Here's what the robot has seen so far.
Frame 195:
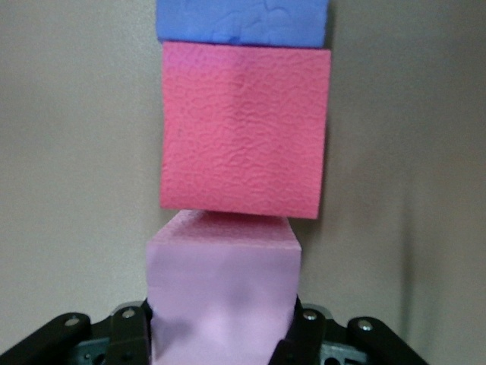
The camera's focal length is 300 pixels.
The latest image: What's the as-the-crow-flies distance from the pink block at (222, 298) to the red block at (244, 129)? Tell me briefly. I get 2.5 inches.
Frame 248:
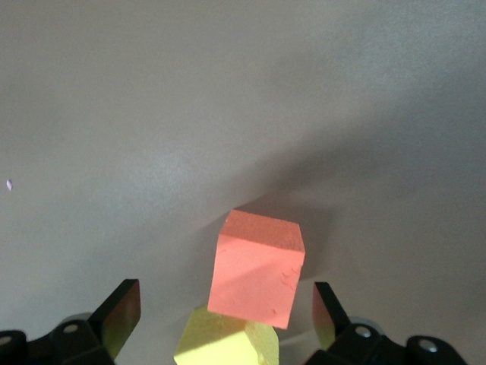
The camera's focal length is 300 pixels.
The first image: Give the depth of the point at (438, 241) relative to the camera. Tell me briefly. 6.7 inches from the camera.
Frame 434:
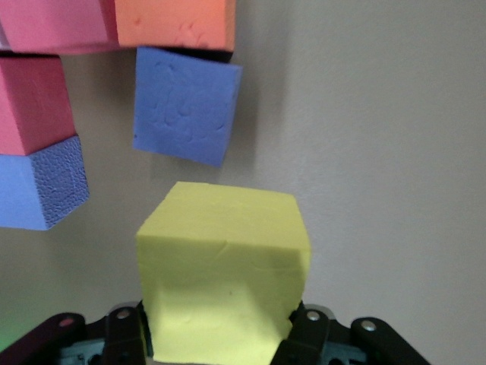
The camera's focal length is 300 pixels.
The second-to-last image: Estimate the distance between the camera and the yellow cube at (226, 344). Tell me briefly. Roughly 8.6 inches.
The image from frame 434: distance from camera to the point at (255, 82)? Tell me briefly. Estimated at 8.8 inches.
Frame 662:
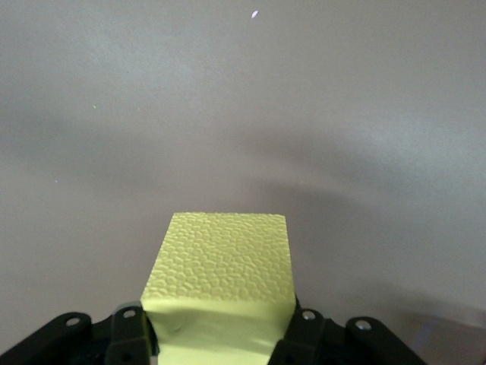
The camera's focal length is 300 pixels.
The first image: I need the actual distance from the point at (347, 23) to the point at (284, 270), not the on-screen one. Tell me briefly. Roughly 5.2 inches.
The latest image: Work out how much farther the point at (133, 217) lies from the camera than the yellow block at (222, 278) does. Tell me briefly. Estimated 10.0 inches.
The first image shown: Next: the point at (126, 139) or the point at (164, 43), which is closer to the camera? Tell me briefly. The point at (164, 43) is closer to the camera.
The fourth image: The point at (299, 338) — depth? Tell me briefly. 3.8 inches.
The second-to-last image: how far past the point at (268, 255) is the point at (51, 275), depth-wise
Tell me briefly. About 8.1 inches.
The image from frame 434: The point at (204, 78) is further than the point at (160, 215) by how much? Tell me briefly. Something like 2.0 inches.
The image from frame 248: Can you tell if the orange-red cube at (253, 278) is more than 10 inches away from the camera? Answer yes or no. No
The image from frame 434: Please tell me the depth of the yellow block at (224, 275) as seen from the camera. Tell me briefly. I'd estimate 4.2 inches.
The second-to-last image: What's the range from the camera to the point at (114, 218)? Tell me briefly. The point at (114, 218) sits about 11.0 inches away.
